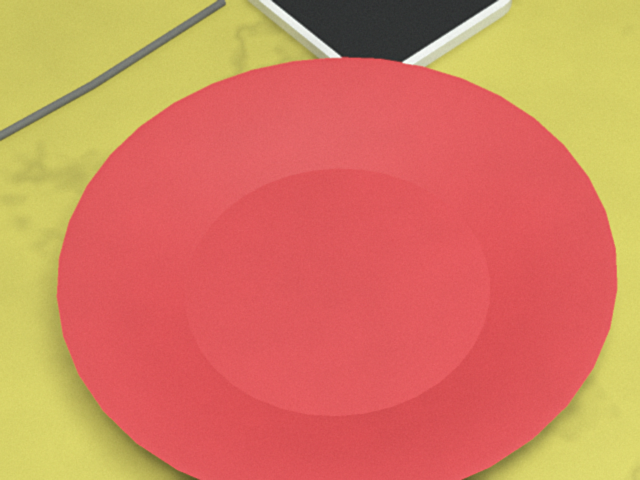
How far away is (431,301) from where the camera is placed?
0.415 meters

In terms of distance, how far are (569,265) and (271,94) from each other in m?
0.117

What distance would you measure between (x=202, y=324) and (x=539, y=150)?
120 mm

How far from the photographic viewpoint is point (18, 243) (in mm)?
441

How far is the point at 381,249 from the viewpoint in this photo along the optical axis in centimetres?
42.8

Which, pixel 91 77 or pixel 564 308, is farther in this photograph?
pixel 91 77

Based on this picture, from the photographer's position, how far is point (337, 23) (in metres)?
0.487

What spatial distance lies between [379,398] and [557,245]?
0.240ft

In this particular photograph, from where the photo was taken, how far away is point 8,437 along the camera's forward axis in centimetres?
39.7

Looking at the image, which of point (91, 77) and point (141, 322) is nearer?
point (141, 322)

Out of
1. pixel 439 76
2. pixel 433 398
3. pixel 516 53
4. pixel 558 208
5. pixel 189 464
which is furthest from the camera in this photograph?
pixel 516 53

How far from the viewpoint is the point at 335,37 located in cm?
48.2

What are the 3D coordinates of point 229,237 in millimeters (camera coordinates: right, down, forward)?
(-29, -1, 434)

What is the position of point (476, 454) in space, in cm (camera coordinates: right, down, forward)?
(4.2, 5.8, 36.6)

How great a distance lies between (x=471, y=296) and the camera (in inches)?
16.36

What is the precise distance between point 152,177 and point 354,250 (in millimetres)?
69

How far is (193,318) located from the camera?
0.415 m

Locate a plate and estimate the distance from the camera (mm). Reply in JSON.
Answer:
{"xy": [337, 276], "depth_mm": 422}
